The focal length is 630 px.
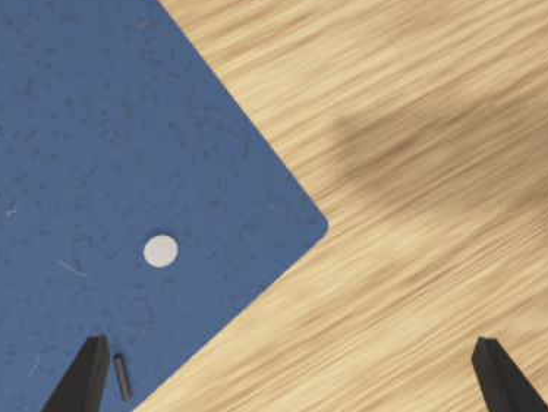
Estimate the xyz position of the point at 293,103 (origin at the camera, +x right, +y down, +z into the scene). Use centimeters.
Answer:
(1.1, -5.9, 36.4)

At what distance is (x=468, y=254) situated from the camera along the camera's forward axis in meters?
0.46

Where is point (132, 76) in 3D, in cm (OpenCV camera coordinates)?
(-7.3, -6.6, 32.3)

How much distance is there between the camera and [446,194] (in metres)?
0.43

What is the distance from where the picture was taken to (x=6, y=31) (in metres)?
0.29

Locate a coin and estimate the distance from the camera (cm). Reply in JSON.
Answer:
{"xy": [160, 249], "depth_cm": 35.7}

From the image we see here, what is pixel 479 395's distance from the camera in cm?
51.1

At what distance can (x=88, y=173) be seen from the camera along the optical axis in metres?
0.33

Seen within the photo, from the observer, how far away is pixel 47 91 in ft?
1.01

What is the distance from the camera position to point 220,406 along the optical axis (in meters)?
0.41

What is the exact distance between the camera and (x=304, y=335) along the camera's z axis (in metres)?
0.42
